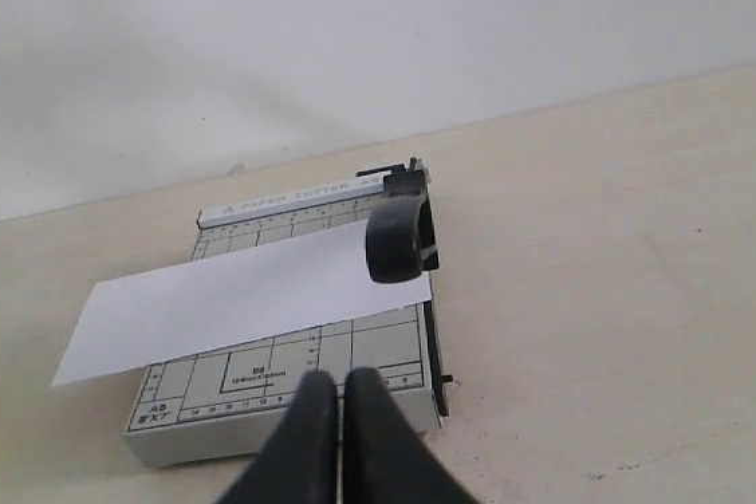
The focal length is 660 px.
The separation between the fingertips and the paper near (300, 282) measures 32.8 centimeters.
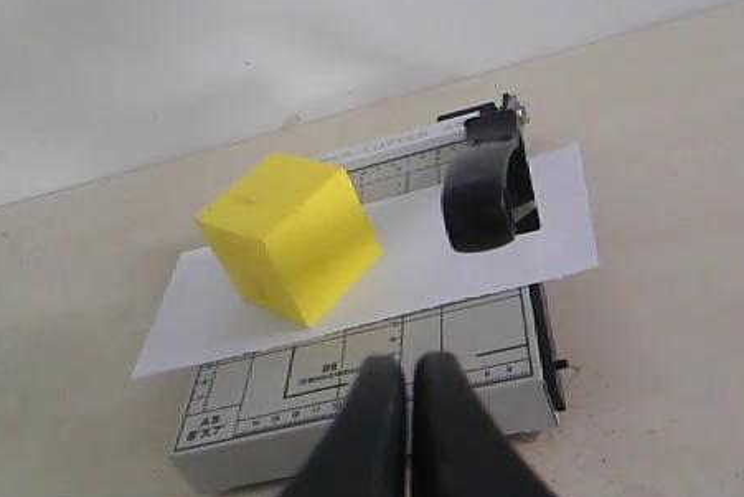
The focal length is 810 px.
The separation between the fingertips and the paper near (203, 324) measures 34.7 centimeters.
